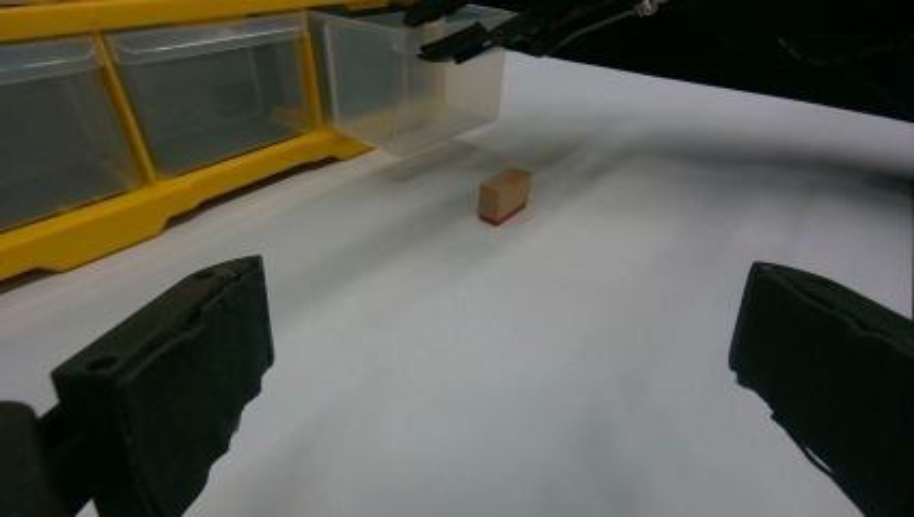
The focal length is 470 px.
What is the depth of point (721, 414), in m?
0.18
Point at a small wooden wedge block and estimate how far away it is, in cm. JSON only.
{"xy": [505, 188], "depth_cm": 28.3}
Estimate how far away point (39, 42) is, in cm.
21.1
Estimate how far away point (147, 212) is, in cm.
26.8
